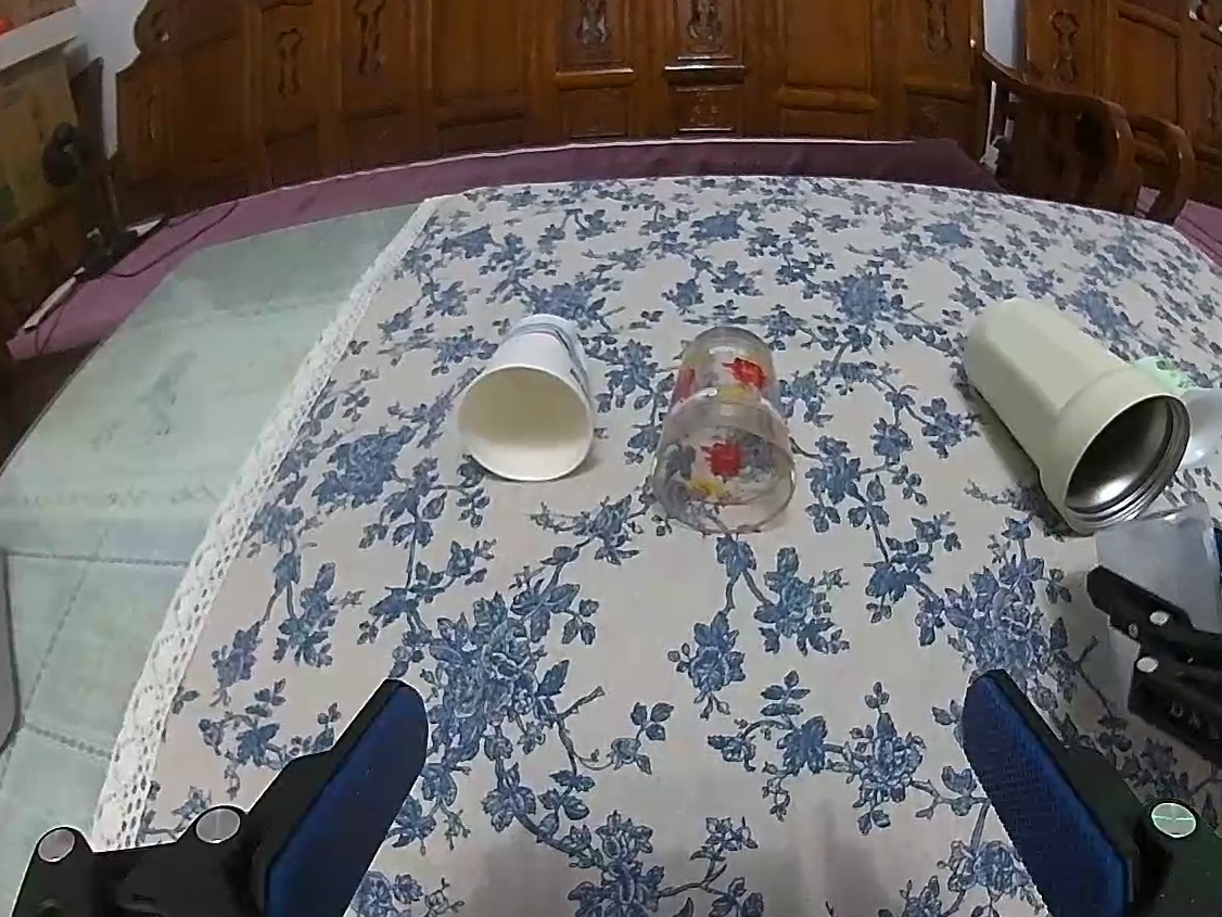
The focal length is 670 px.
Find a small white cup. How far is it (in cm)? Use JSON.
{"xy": [525, 419], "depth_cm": 33.2}
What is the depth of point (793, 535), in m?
0.33
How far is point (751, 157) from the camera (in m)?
1.08
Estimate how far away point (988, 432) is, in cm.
38.4
